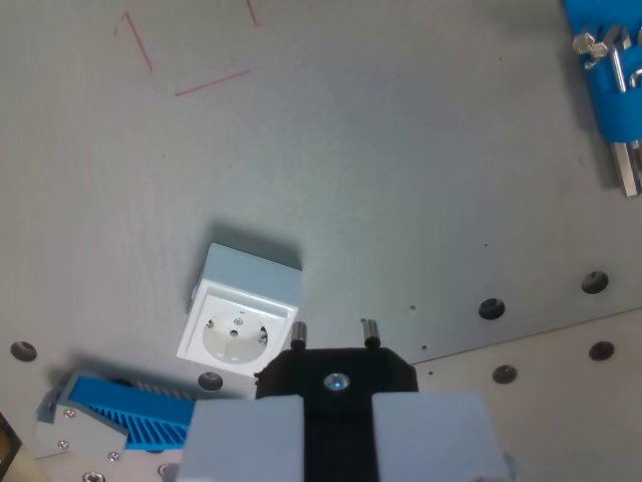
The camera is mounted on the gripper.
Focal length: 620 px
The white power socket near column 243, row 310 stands 5.0 centimetres high.
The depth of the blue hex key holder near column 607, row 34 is 30.8 centimetres.
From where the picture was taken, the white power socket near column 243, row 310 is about 36.3 centimetres away.
